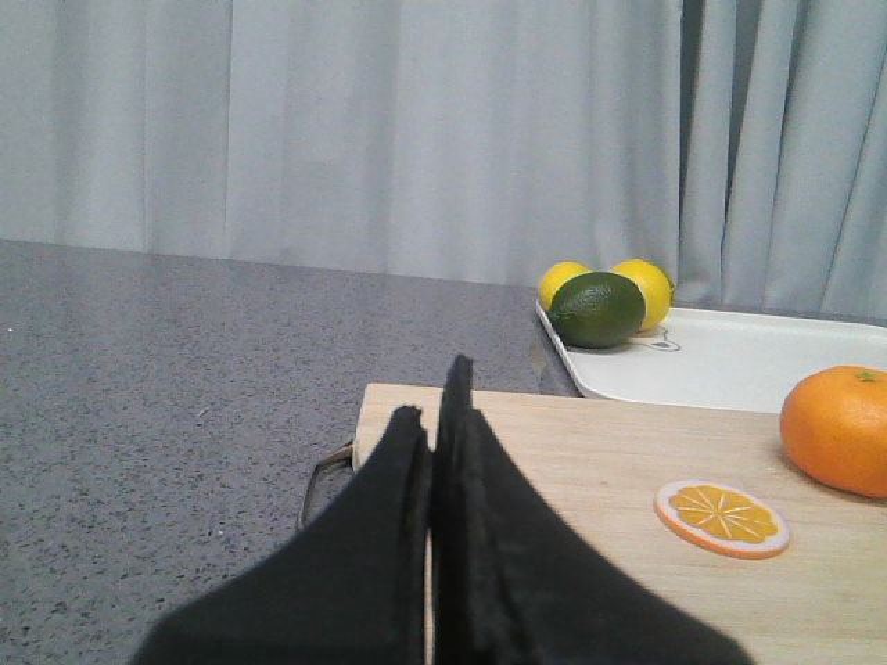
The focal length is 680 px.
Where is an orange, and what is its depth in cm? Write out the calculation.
Location: (833, 419)
Edges: (833, 367), (833, 486)
Size in the image = 486 - 367 = 119 px
Actual size ≈ 6.3 cm
Depth = focal length · actual size / size in the image = 680 · 6.3 / 119 = 36.0 cm
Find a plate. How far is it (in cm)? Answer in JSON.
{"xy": [707, 359], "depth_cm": 58.8}
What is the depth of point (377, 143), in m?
0.75
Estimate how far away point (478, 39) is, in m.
0.72
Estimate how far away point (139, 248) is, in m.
0.76
